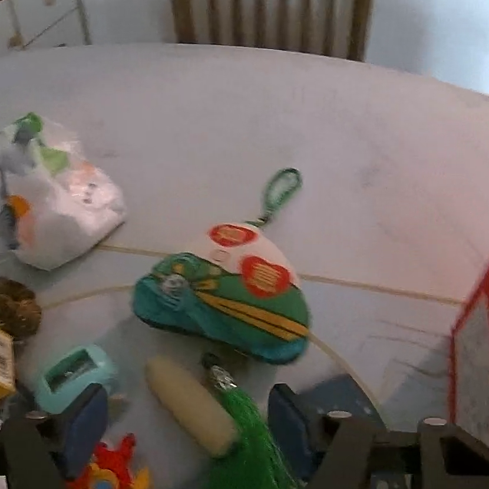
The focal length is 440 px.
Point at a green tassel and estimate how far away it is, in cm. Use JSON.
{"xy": [252, 481], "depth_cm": 16.8}
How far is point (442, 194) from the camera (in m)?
0.268
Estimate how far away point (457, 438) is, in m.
0.074
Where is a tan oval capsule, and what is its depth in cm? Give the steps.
Pixel: (187, 399)
Edges: (175, 418), (206, 389)
Size in the image = √((206 - 175)² + (418 - 389)²) = 42 px
Real size ≈ 1.8 cm
Depth = focal length × real size / size in the image = 440 × 1.8 / 42 = 18.9 cm
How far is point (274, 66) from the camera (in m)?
0.390
